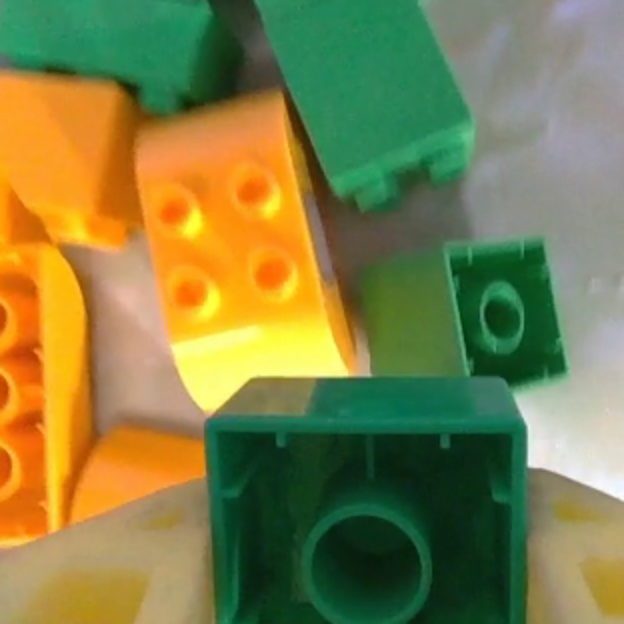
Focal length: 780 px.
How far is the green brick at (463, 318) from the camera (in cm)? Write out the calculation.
Actual span: about 4.2 cm
Opposite edges: (366, 335), (555, 303)
Span in the image = sqrt((555 - 366)^2 + (335 - 303)^2) = 192 px
Distance from the camera = focal length * actual span / span in the image = 780 * 4.2 / 192 = 17.1 cm
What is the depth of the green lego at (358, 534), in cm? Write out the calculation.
Actual span: about 3.1 cm
Opposite edges: (213, 534), (525, 534)
Span in the image = 525 - 213 = 312 px
Distance from the camera = focal length * actual span / span in the image = 780 * 3.1 / 312 = 7.8 cm
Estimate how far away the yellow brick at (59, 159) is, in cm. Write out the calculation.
Actual span: about 3.5 cm
Opposite edges: (59, 75), (59, 239)
Span in the image = 239 - 75 = 164 px
Distance from the camera = focal length * actual span / span in the image = 780 * 3.5 / 164 = 16.6 cm
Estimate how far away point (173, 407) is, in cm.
18.7
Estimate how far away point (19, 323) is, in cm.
17.2
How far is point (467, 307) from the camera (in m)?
0.16
